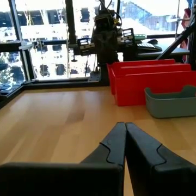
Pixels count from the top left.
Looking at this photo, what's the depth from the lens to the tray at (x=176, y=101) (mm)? I'd estimate 435 millimeters.
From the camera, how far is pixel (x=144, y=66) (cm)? Somewhere near 62.1 centimeters.
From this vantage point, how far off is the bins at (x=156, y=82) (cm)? 50.8 centimeters, roughly.
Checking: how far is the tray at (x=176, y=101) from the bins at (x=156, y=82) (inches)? I get 3.8 inches.
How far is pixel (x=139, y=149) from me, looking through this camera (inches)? Somewhere near 2.7 inches.
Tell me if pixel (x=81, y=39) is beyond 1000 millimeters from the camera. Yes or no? no
